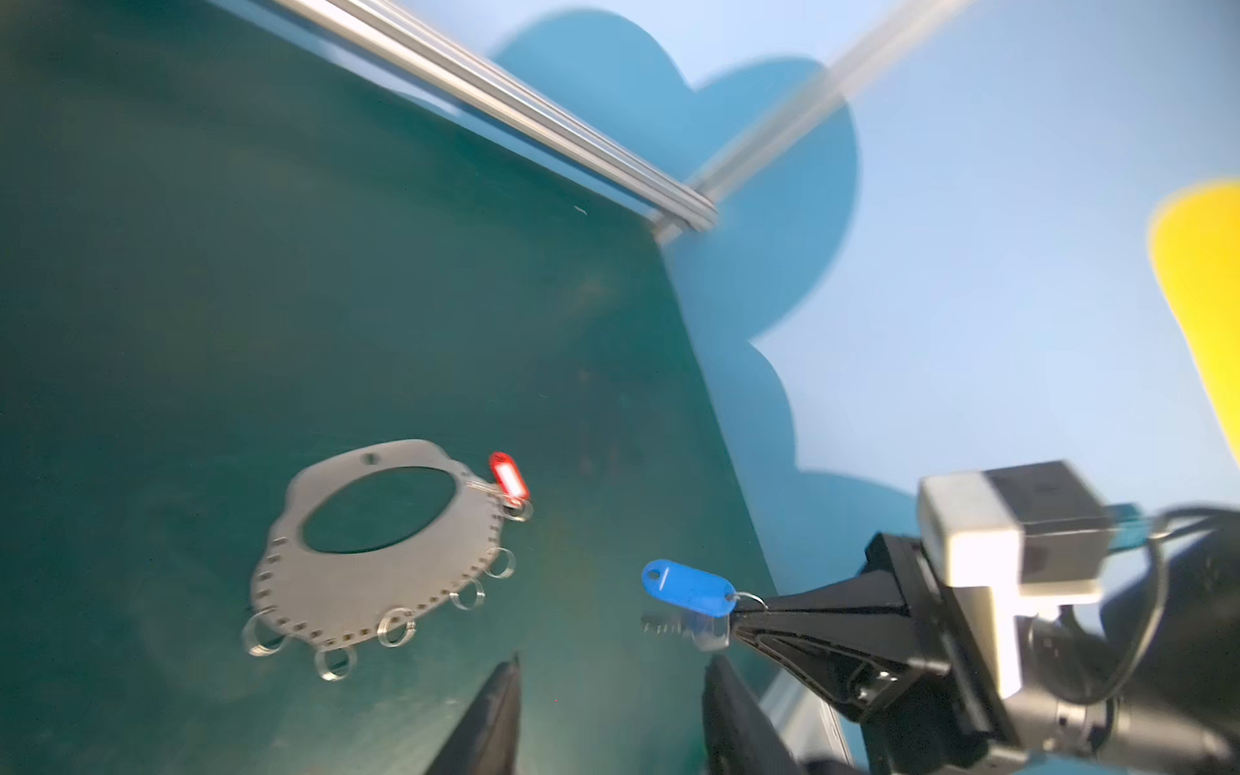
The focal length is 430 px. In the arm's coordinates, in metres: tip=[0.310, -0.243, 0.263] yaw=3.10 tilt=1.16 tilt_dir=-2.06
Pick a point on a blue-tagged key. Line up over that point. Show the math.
Blue-tagged key: at (689, 586)
Where the gripper would land: (301, 691)
Offset right in the picture ≈ 0.114 m
Offset up in the picture ≈ 0.042 m
Picture right, in the arm's axes = (cos(yaw), sin(yaw)) = (cos(3.10), sin(3.10)) = (-0.999, 0.042)
Picture up, in the arm's axes = (-sin(yaw), cos(yaw)) = (-0.042, -0.999)
Move = offset right · picture right + offset up · picture up = 0.114 · (-0.999, 0.042) + 0.042 · (-0.042, -0.999) = (-0.116, -0.037) m
Goal = tip + move = (0.310, -0.243) + (-0.116, -0.037) = (0.194, -0.280) m
Distance to move = √((-0.116)² + (-0.037)²) = 0.122 m
Lined up before the move (within 0.02 m)? 0.122 ≥ 0.02, so no
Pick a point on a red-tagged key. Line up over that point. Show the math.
Red-tagged key: at (508, 476)
Where the gripper would land: (301, 691)
Offset right in the picture ≈ 0.115 m
Offset up in the picture ≈ 0.156 m
Picture right, in the arm's axes = (cos(yaw), sin(yaw)) = (cos(3.10), sin(3.10)) = (-0.999, 0.042)
Picture up, in the arm's axes = (-sin(yaw), cos(yaw)) = (-0.042, -0.999)
Move = offset right · picture right + offset up · picture up = 0.115 · (-0.999, 0.042) + 0.156 · (-0.042, -0.999) = (-0.121, -0.151) m
Goal = tip + move = (0.310, -0.243) + (-0.121, -0.151) = (0.189, -0.394) m
Distance to move = √((-0.121)² + (-0.151)²) = 0.193 m
Lined up before the move (within 0.02 m)? 0.193 ≥ 0.02, so no
